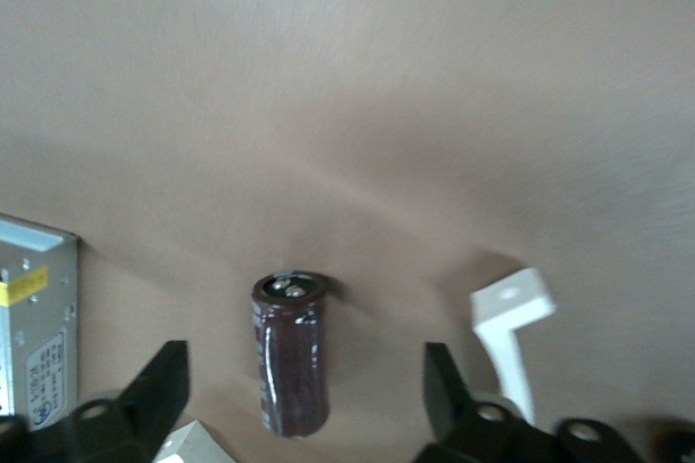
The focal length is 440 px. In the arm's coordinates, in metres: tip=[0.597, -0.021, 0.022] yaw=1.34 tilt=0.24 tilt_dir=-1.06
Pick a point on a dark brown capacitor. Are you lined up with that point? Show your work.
Dark brown capacitor: at (288, 298)
Where the gripper would land: (309, 361)
Gap right in the image ≈ -0.007 m
Gap up in the image ≈ 0.025 m
Image right, in the arm's axes = (cos(yaw), sin(yaw)) = (cos(1.34), sin(1.34)) = (0.229, 0.973)
Image up, in the arm's axes = (-sin(yaw), cos(yaw)) = (-0.973, 0.229)
Move = gap right × image right + gap up × image up = -0.007 × (0.229, 0.973) + 0.025 × (-0.973, 0.229) = (-0.026, -0.001) m
Goal = tip + move = (0.597, -0.021) + (-0.026, -0.001) = (0.571, -0.022) m
Length of the move = √((-0.026)² + (-0.001)²) = 0.026 m
Lined up (within 0.02 m)? 0.026 ≥ 0.02, so no
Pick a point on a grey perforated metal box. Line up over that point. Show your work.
Grey perforated metal box: at (22, 264)
Where the gripper would land: (309, 361)
Gap right in the image ≈ -0.116 m
Gap up in the image ≈ 0.035 m
Image right, in the arm's axes = (cos(yaw), sin(yaw)) = (cos(1.34), sin(1.34)) = (0.229, 0.973)
Image up, in the arm's axes = (-sin(yaw), cos(yaw)) = (-0.973, 0.229)
Move = gap right × image right + gap up × image up = -0.116 × (0.229, 0.973) + 0.035 × (-0.973, 0.229) = (-0.061, -0.105) m
Goal = tip + move = (0.597, -0.021) + (-0.061, -0.105) = (0.536, -0.126) m
Length of the move = √((-0.061)² + (-0.105)²) = 0.121 m
Lined up to begin with (within 0.02 m)? 0.121 ≥ 0.02, so no
